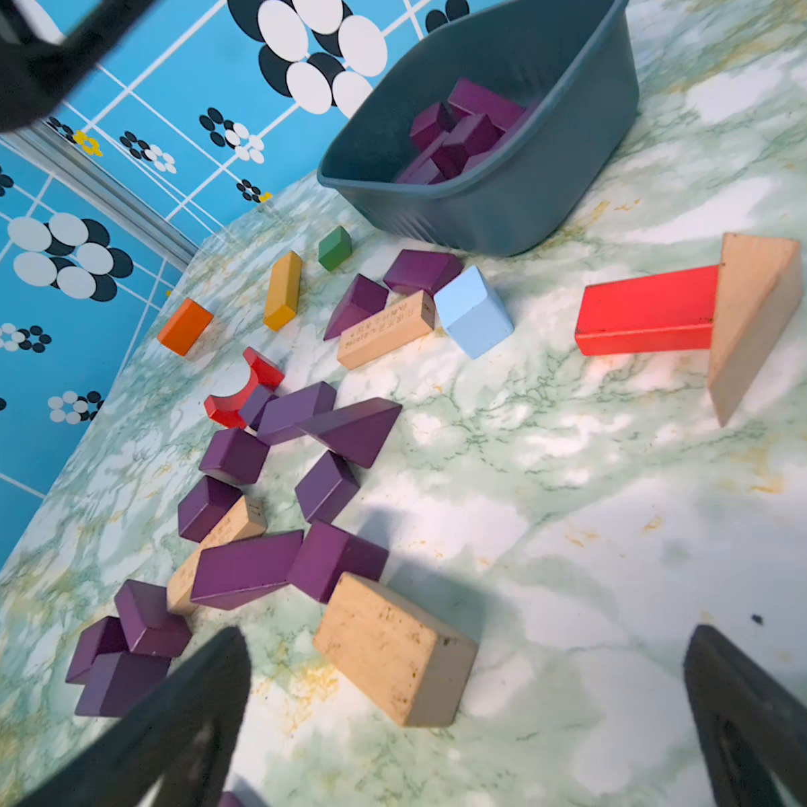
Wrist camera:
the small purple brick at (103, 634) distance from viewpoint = 0.278 metres
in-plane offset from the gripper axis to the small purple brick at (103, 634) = left by 0.219 metres, down by 0.160 metres
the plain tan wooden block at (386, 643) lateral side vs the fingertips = left
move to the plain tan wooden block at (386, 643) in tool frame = left by 0.026 metres, down by 0.062 metres, forward by 0.047 metres
